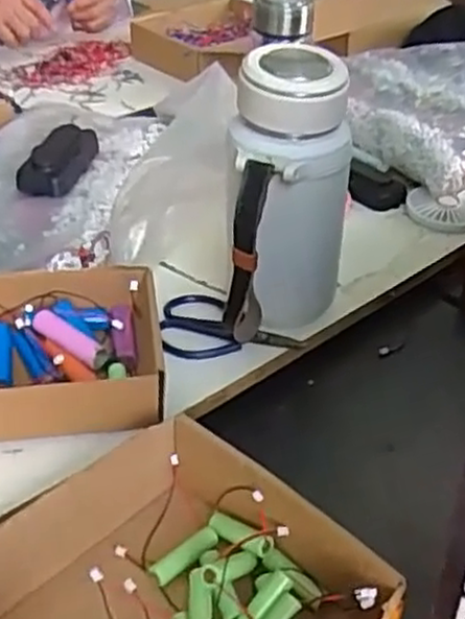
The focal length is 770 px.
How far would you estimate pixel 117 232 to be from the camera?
663 mm

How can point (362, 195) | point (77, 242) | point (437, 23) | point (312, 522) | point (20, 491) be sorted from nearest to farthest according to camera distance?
1. point (312, 522)
2. point (20, 491)
3. point (77, 242)
4. point (362, 195)
5. point (437, 23)

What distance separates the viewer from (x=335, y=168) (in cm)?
57.9

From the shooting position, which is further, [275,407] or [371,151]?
[371,151]

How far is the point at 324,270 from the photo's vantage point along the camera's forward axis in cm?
64.6

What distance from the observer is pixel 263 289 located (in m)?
0.63

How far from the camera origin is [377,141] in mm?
889

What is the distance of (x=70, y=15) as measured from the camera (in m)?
1.22

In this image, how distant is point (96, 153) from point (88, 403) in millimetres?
358

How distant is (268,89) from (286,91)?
0.045ft

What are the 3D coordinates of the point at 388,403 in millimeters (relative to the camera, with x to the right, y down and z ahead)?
(133, 79, 650)

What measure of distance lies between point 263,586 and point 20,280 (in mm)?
310

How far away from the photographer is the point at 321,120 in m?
0.56

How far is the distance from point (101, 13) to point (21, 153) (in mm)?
545

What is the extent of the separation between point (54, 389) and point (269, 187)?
0.21 meters

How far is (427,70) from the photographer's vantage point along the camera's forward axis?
3.390 ft

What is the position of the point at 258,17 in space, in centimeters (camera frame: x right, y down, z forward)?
(2.7, -30.0, 77.6)

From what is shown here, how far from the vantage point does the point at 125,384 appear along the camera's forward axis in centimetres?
54.1

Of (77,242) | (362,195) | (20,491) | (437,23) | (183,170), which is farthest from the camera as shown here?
(437,23)

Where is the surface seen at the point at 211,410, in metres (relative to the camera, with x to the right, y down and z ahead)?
(-0.015, 0.078, 0.610)

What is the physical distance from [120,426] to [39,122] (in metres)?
0.43

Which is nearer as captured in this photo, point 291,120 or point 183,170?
point 291,120

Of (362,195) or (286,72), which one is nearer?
(286,72)
